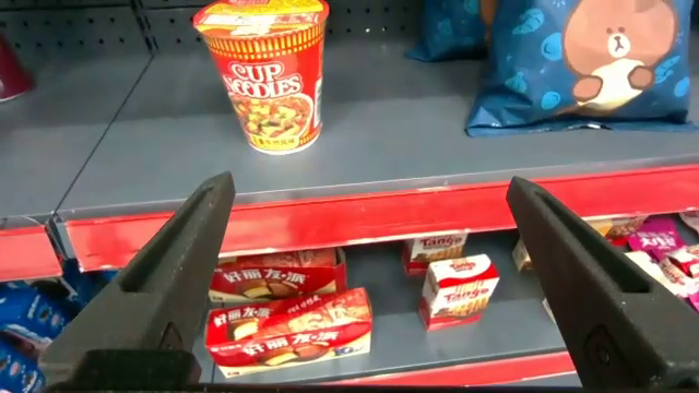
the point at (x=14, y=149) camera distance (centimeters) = 33
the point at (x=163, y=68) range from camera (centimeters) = 44
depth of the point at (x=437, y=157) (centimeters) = 31
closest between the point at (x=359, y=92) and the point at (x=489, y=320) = point at (x=359, y=92)
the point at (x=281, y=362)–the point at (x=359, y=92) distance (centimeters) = 43
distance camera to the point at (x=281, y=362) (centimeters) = 56
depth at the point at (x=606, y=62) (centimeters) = 29
